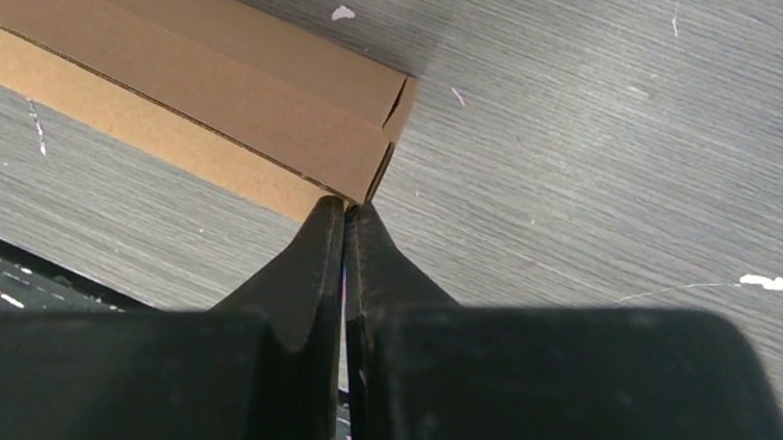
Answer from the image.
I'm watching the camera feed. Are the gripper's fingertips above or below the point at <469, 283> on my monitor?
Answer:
above
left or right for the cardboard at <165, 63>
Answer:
left
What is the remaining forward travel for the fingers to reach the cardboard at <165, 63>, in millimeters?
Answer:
35 millimeters
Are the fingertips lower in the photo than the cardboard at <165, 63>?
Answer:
yes
